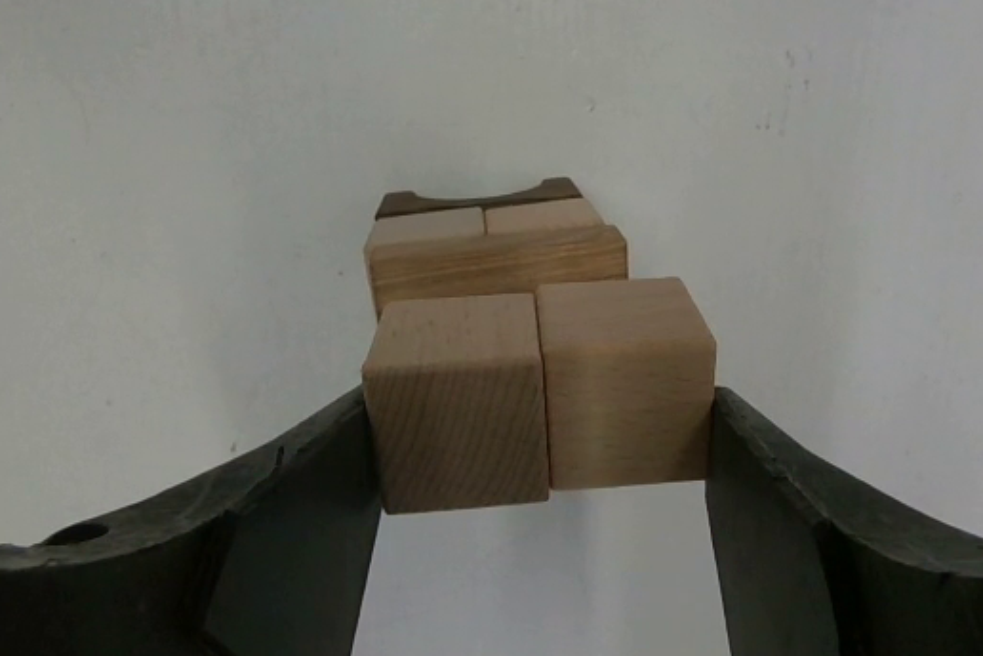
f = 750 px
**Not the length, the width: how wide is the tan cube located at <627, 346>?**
2.9 cm.

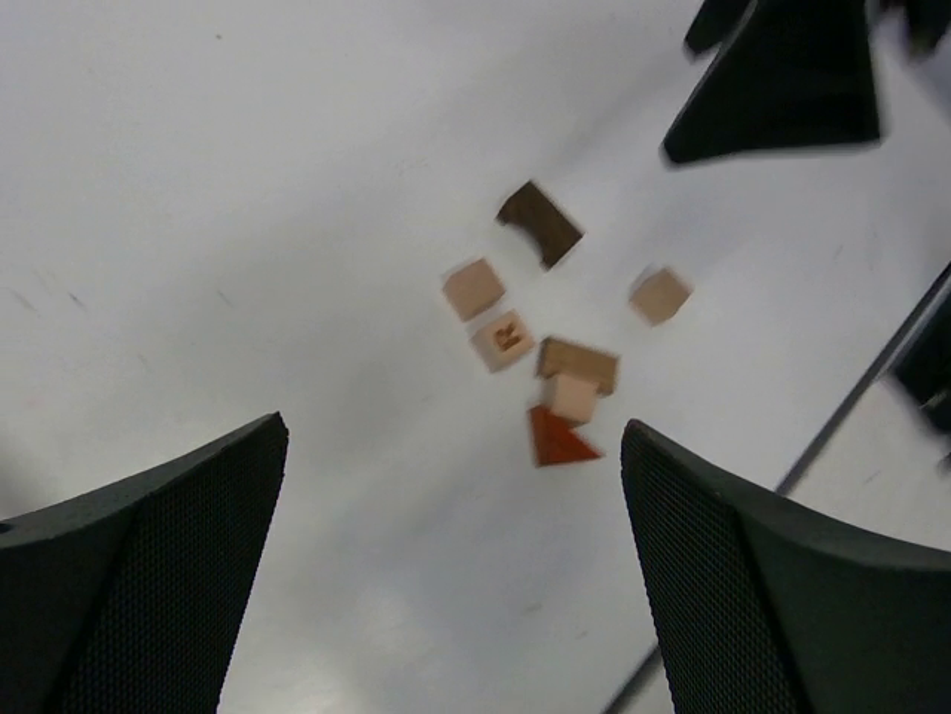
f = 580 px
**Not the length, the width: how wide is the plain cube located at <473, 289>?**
3.9 cm.

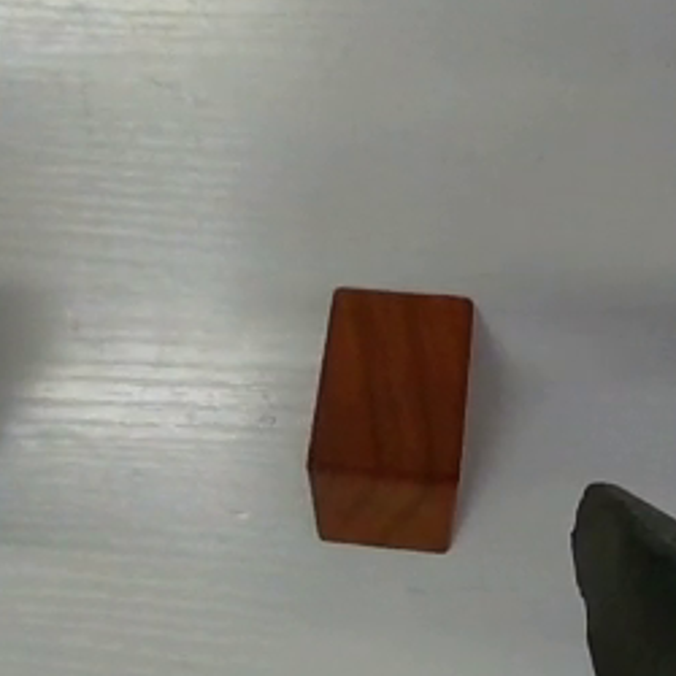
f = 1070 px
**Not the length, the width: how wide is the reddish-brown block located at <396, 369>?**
2.9 cm.

